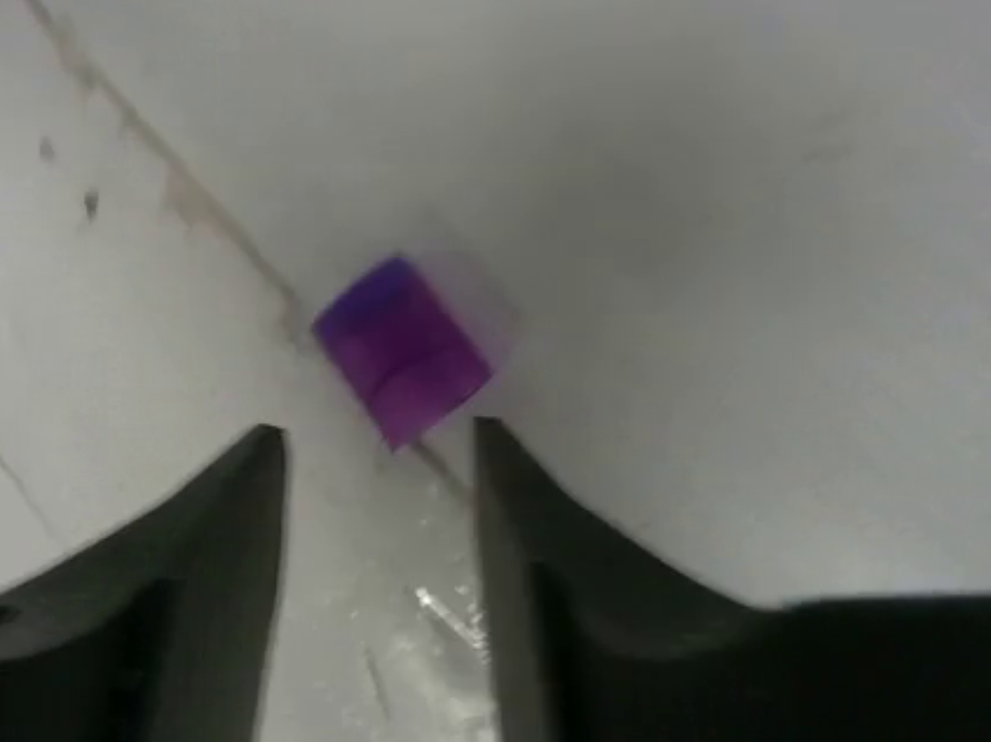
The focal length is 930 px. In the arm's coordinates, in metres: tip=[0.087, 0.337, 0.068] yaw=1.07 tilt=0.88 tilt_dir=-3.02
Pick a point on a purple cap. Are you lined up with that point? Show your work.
Purple cap: at (390, 335)
Where the gripper would land if lowered straight down: (484, 392)
Gap right in the image ~ -0.018 m
Gap up in the image ~ 0.010 m
Image right, in the arm's axes = (cos(yaw), sin(yaw)) = (cos(1.07), sin(1.07)) = (0.480, 0.877)
Image up, in the arm's axes = (-sin(yaw), cos(yaw)) = (-0.877, 0.480)
Move = gap right * image right + gap up * image up = -0.018 * (0.480, 0.877) + 0.010 * (-0.877, 0.480) = (-0.017, -0.011) m
New position = tip + move = (0.087, 0.337) + (-0.017, -0.011) = (0.070, 0.326) m
Distance to move = sqrt((-0.017)**2 + (-0.011)**2) = 0.02025 m
Lined up (within 0.02 m)? 0.02025 >= 0.02, so no
